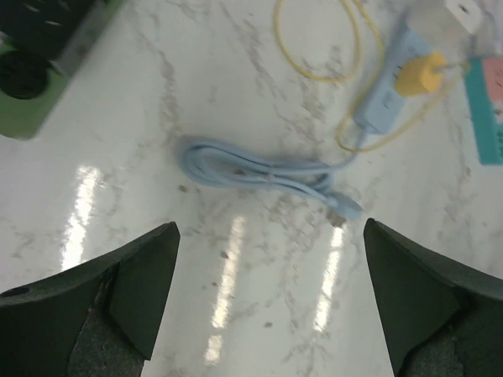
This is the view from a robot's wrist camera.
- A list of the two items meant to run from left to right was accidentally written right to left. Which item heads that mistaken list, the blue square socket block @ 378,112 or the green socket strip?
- The blue square socket block.
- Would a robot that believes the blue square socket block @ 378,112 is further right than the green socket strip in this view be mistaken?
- No.
